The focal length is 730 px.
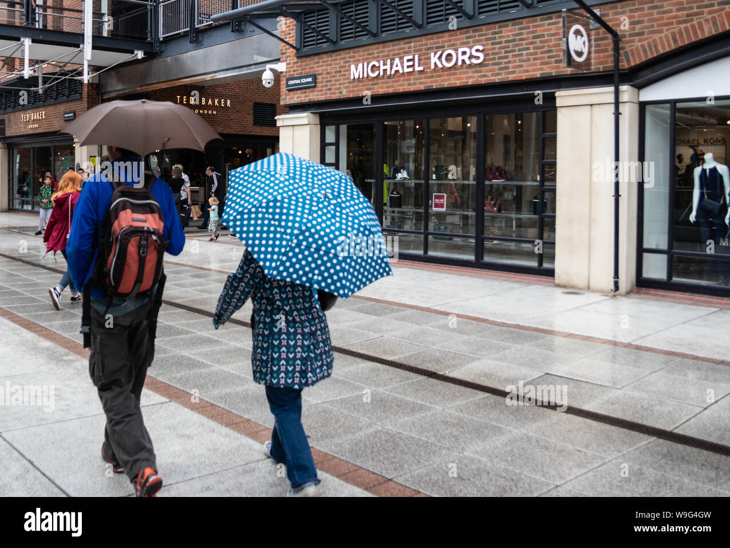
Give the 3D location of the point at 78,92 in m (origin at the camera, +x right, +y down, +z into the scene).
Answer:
(-10.22, -6.49, 25.97)

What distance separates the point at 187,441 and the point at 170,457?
0.28 meters

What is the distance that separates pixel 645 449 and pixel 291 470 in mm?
2378

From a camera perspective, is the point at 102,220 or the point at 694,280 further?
the point at 694,280

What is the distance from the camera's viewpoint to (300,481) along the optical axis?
3.80m

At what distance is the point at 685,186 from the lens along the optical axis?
1042 cm

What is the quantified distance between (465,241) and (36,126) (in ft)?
74.3

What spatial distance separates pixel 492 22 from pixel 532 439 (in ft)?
28.8

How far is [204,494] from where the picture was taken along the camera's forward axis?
3905mm

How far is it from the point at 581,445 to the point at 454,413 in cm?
100

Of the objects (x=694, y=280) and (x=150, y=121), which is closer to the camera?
(x=150, y=121)

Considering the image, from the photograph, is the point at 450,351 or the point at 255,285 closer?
the point at 255,285

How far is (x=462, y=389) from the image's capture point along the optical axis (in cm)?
602

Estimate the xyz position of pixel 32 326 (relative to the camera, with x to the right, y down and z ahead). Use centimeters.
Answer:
(-381, 60, 834)

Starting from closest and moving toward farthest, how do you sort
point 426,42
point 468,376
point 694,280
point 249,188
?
point 249,188 < point 468,376 < point 694,280 < point 426,42

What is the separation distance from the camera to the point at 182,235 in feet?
13.9

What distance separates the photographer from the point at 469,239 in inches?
519

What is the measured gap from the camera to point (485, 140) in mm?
12680

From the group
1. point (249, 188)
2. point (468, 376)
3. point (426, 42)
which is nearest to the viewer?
point (249, 188)

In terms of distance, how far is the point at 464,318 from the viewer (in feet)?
29.4

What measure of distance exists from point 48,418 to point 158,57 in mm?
18169

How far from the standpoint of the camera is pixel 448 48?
12604 mm

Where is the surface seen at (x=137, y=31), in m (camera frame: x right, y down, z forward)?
(-7.28, -7.77, 23.31)
